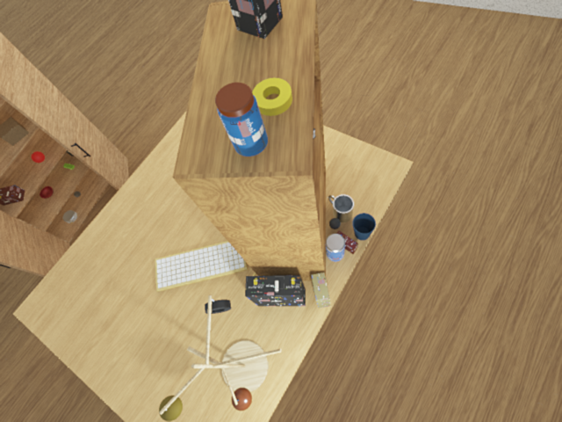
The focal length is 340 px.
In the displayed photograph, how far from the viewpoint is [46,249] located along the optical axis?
197.9 cm

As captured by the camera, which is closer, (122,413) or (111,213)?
(122,413)

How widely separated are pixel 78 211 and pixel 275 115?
223.0 centimetres

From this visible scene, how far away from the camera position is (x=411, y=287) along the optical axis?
182.2cm

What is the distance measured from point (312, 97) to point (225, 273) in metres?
0.837

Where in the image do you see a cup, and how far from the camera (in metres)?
(363,226), 1.271 metres

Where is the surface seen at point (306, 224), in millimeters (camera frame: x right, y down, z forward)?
(54, 30, 735)

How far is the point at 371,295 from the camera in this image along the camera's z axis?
6.017 feet

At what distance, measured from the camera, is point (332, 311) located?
72.03 inches

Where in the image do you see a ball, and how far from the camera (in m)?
[171,409], 0.776 m

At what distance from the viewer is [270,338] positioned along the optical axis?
3.819 feet

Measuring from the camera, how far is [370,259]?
1.915 metres

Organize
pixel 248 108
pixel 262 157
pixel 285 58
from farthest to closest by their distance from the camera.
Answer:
pixel 285 58, pixel 262 157, pixel 248 108

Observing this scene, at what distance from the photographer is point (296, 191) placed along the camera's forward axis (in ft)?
1.951

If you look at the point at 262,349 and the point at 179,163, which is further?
the point at 262,349

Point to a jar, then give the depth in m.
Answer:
(241, 119), 0.487 m

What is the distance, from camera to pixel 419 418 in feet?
5.176

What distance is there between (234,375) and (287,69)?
957 millimetres

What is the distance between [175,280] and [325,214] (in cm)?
62.7

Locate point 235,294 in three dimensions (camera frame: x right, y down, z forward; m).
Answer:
(-0.166, 0.305, 1.246)
